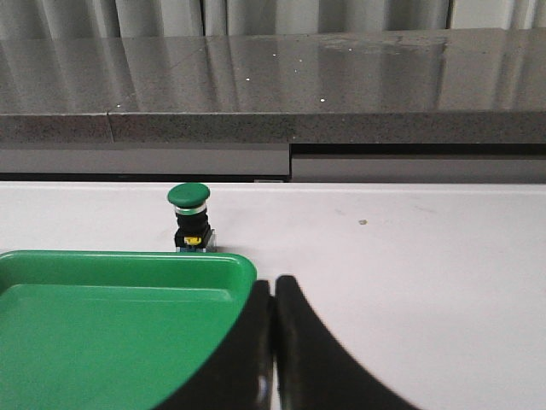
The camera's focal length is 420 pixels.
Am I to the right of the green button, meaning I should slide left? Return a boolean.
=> true
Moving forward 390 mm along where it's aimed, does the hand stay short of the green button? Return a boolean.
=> false
